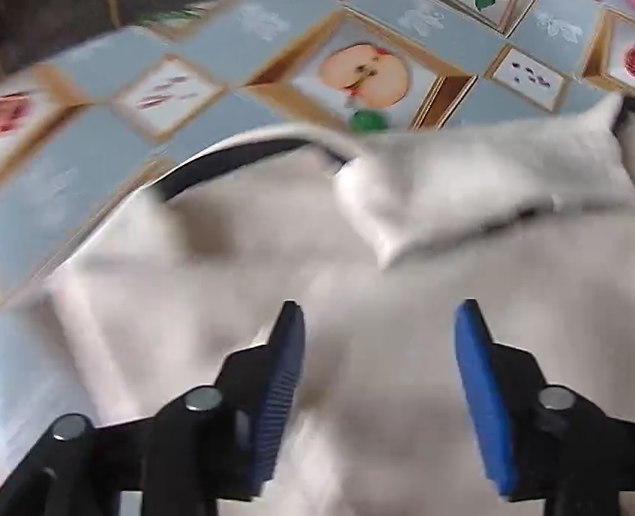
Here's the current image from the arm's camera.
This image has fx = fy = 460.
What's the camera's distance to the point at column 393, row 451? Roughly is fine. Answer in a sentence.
The point at column 393, row 451 is at a depth of 19 cm.
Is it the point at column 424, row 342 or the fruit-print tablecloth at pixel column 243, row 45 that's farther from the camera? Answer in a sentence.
Seen from the camera, of the point at column 424, row 342 and the fruit-print tablecloth at pixel column 243, row 45 the further one is the fruit-print tablecloth at pixel column 243, row 45.
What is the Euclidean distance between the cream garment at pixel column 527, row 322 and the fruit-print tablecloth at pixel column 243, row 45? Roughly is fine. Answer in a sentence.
Taking depth into account, the cream garment at pixel column 527, row 322 and the fruit-print tablecloth at pixel column 243, row 45 are 28 cm apart.
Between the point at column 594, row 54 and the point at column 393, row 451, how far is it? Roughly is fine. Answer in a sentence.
Measured point to point, the point at column 393, row 451 and the point at column 594, row 54 are 40 cm apart.
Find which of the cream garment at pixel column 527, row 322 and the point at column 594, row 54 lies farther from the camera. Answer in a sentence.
Comparing the cream garment at pixel column 527, row 322 with the point at column 594, row 54, the object at greater depth is the point at column 594, row 54.
